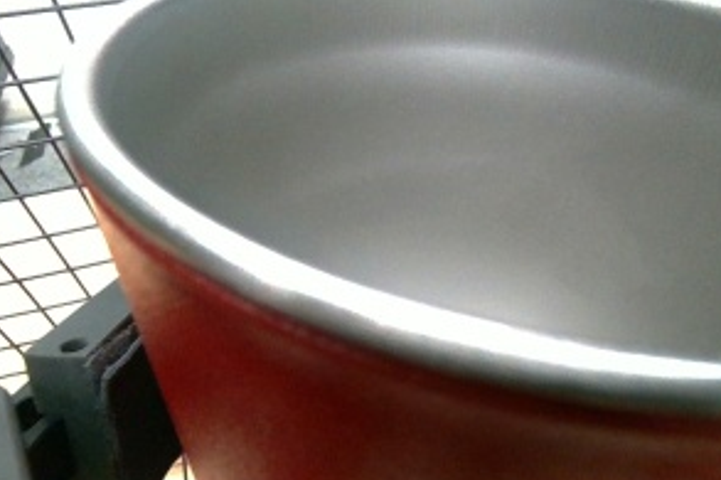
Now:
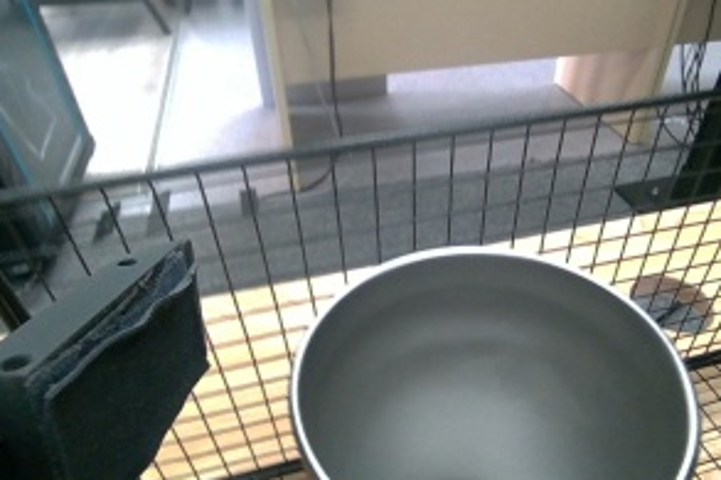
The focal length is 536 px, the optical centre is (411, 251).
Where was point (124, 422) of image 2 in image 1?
on the gripper
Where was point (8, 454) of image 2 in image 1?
on the gripper
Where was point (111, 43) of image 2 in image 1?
out of view
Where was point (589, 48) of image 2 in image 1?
out of view
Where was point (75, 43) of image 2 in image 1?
out of view
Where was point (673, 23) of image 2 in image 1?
out of view
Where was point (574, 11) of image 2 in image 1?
out of view
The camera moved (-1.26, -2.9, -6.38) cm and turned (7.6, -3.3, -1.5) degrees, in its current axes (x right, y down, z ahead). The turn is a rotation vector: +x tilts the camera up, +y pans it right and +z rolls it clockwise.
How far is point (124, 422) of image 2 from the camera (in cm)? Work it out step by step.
Same point in image 1: it moves with the camera, so can't triangulate
Depth by eye ~ 6.7 cm
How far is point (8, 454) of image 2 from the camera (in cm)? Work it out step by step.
Same point in image 1: it moves with the camera, so can't triangulate
Depth by eye ~ 5.6 cm
